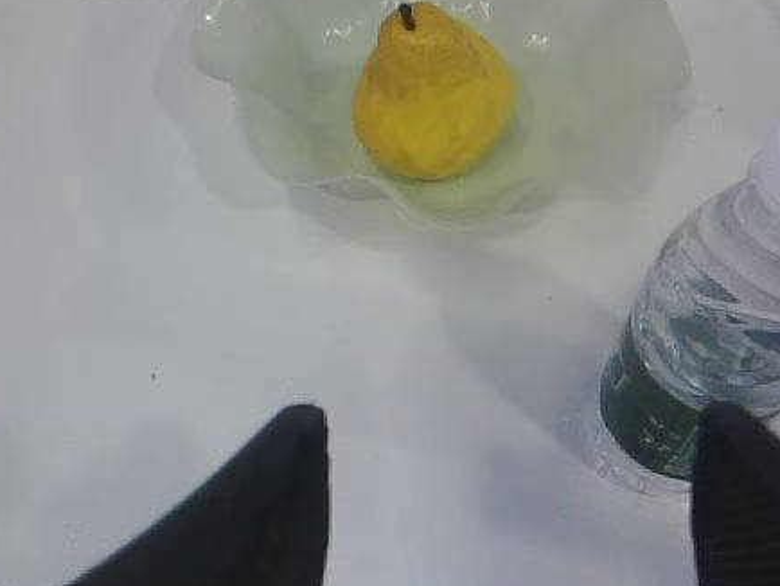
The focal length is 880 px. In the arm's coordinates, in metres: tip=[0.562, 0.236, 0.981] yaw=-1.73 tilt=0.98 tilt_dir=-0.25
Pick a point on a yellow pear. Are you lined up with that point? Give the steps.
Yellow pear: at (435, 87)
Where the gripper would land, going straight down: below the image
Gap right in the image ≈ -0.009 m
Gap up in the image ≈ 0.217 m
Image right, in the arm's axes = (cos(yaw), sin(yaw)) = (cos(-1.73), sin(-1.73)) = (-0.159, -0.987)
Image up, in the arm's axes = (-sin(yaw), cos(yaw)) = (0.987, -0.159)
Move = gap right × image right + gap up × image up = -0.009 × (-0.159, -0.987) + 0.217 × (0.987, -0.159) = (0.216, -0.026) m
Target = tip + move = (0.562, 0.236) + (0.216, -0.026) = (0.778, 0.210) m
Length of the move = √(0.216² + (-0.026)²) = 0.218 m
Lined up (within 0.02 m)? 0.218 ≥ 0.02, so no
